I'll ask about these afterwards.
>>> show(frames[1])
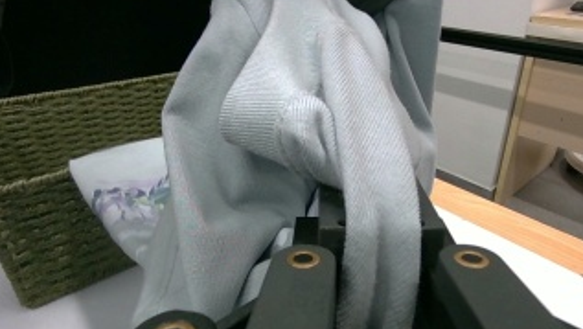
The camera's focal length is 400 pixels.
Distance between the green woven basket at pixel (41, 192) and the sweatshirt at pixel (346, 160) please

~13.5 in

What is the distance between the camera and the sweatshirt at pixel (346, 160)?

Its depth is about 3.3 in.

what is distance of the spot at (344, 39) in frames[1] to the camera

I'd estimate 3.7 in.

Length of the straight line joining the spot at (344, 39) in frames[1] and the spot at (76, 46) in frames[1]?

About 30.6 in, straight-line.

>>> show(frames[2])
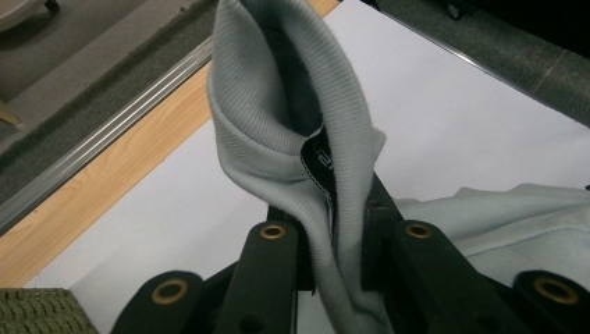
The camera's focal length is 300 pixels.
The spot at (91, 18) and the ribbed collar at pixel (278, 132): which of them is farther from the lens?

That would be the spot at (91, 18).

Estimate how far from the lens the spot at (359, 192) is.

I'd say 3.0 in.

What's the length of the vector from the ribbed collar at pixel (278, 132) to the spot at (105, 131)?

My estimate is 49.8 in.

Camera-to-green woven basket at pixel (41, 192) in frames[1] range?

13.8 in, roughly.

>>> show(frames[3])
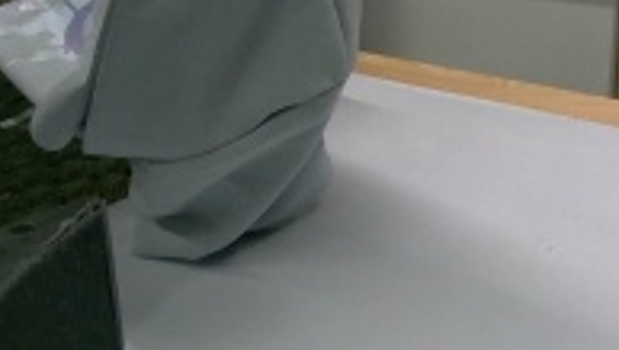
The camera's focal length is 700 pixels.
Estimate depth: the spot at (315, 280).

Estimated at 13.1 in.

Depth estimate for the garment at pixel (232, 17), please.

I'd estimate 10.9 in.

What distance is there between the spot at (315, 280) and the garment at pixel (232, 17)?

Roughly 5.1 in in a straight line.

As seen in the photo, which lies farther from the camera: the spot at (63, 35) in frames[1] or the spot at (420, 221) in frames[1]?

My answer is the spot at (63, 35) in frames[1].

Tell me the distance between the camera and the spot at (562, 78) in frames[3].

That's 59.3 in.

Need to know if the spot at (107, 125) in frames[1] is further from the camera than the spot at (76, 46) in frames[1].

no

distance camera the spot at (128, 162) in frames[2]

17.1 in or so.

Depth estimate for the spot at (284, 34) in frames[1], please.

The depth is 4.2 in.

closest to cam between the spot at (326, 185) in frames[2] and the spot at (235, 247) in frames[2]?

Should be the spot at (326, 185) in frames[2].

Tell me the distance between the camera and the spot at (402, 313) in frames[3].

Depth: 11.9 in.

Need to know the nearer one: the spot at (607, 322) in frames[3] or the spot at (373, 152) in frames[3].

The spot at (607, 322) in frames[3] is the nearer one.

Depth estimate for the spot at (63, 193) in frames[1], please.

It's 14.1 in away.

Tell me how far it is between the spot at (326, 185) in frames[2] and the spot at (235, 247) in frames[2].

It comes to 12.0 in.

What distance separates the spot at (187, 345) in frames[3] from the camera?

11.9 in or so.

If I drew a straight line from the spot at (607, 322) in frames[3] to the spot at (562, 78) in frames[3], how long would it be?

Roughly 52.5 in in a straight line.

